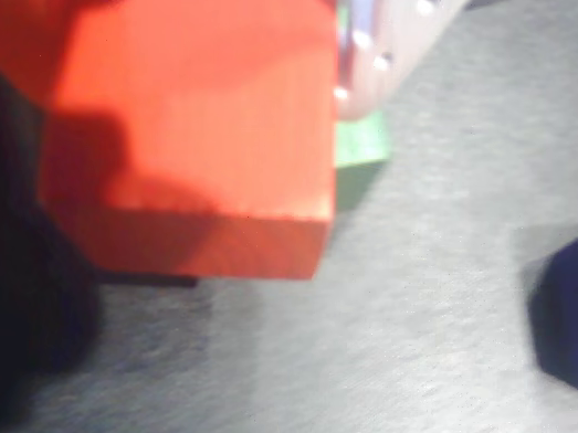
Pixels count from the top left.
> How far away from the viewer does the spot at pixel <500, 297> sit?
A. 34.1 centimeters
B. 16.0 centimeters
B
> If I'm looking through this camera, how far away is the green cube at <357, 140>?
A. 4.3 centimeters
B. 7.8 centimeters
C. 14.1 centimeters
C
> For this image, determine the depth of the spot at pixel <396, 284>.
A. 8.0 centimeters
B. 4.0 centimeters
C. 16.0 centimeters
C
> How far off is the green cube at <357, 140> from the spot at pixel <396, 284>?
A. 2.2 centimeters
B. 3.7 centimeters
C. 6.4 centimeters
B
